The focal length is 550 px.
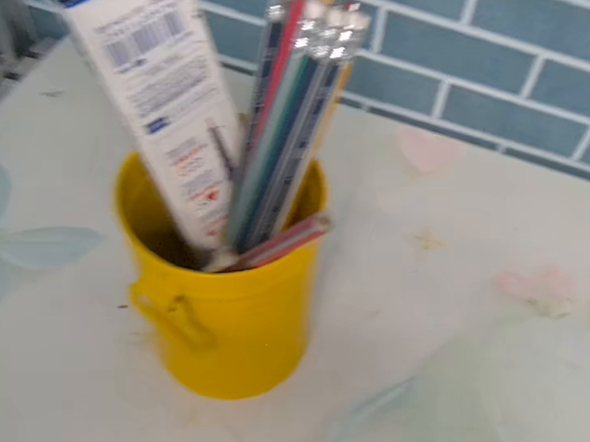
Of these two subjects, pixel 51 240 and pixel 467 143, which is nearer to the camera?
pixel 51 240

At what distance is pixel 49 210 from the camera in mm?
394

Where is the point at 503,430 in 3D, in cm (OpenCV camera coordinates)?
(12.7, 11.9, 30.8)

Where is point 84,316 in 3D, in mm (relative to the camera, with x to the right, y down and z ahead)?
(-120, 54, 348)

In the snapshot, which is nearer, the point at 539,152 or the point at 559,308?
the point at 559,308

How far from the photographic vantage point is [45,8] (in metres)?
0.545

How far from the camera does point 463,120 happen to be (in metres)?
0.461

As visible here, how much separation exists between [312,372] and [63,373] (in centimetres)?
13.7

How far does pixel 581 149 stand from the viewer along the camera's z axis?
0.441 meters

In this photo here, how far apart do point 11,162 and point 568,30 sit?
1.318 ft

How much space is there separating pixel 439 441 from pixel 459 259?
130 millimetres

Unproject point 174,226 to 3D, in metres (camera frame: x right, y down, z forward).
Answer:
(-0.059, 0.004, 0.301)

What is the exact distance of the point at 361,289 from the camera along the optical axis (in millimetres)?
366

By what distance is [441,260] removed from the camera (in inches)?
15.17

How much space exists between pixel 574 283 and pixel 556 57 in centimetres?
16.2

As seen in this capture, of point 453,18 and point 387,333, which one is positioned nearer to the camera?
point 387,333

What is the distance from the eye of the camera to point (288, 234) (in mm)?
261

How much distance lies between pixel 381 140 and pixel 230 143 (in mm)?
206

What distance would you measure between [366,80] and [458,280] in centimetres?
18.6

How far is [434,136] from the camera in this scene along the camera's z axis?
464mm

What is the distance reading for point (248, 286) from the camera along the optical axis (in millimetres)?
257

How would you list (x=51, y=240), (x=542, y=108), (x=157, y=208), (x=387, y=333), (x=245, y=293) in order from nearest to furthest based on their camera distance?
(x=245, y=293)
(x=157, y=208)
(x=387, y=333)
(x=51, y=240)
(x=542, y=108)

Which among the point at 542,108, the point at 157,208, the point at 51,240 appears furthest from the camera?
the point at 542,108
